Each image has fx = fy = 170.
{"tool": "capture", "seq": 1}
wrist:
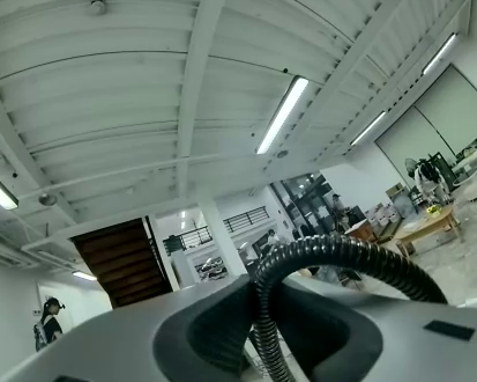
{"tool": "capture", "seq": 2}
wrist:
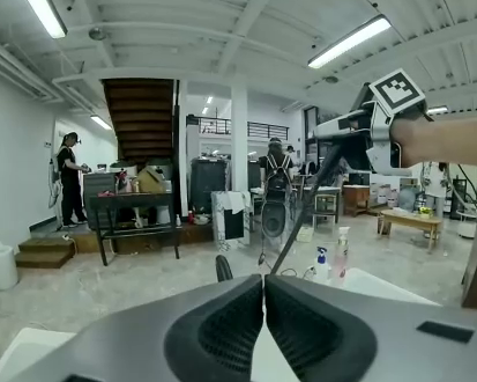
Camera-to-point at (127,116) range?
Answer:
About 3.02m
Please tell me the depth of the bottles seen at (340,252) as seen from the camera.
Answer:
About 0.63m
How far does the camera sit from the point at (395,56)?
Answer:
About 1.42m
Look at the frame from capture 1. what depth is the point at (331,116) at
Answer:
About 2.89m
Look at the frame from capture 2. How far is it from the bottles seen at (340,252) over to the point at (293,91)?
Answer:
About 3.35m
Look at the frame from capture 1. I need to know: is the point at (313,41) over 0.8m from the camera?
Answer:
Yes
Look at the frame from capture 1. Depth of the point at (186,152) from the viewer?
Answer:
About 1.96m
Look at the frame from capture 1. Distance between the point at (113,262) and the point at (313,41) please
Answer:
About 4.47m
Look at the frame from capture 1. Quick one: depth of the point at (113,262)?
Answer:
About 2.77m
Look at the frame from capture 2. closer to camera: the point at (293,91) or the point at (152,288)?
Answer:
The point at (152,288)
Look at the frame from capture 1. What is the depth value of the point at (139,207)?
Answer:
About 2.48m
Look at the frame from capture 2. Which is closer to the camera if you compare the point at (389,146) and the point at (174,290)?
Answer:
The point at (389,146)
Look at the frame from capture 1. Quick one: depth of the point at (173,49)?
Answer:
About 1.12m
